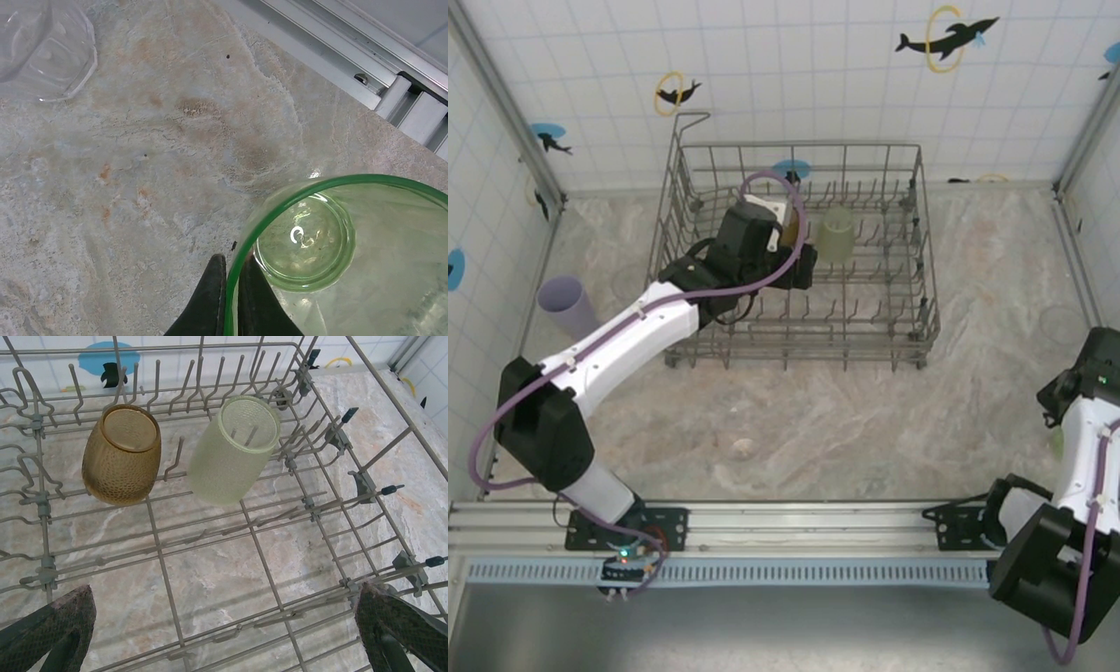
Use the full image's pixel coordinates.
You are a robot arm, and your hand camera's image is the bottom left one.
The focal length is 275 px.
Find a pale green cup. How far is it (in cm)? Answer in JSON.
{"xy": [234, 448], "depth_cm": 23.1}
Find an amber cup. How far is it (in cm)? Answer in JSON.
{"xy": [122, 455], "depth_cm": 22.0}
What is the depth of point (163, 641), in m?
0.29
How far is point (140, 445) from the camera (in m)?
0.23
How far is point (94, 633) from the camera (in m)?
0.28
